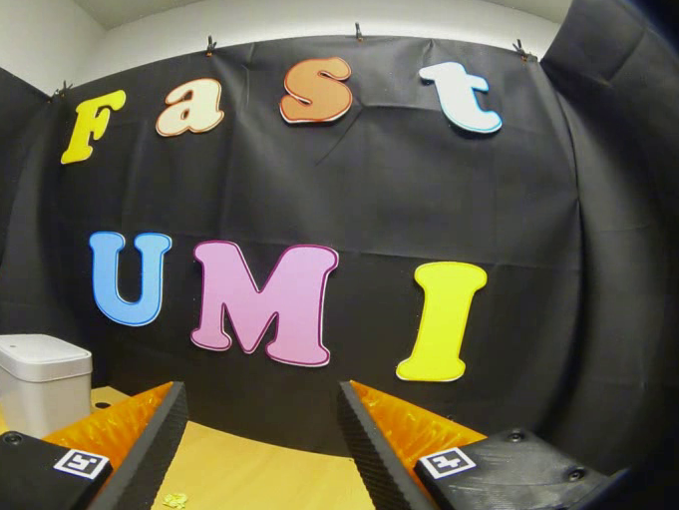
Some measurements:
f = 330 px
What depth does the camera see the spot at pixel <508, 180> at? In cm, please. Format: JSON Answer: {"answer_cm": 61}
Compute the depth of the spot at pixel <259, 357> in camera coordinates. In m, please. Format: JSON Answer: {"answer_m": 0.66}
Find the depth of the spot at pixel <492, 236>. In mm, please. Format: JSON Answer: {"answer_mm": 609}
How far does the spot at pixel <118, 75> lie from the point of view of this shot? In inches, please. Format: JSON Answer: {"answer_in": 32}
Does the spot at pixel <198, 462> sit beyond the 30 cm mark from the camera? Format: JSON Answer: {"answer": true}
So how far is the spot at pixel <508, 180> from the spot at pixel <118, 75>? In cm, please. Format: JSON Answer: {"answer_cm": 136}
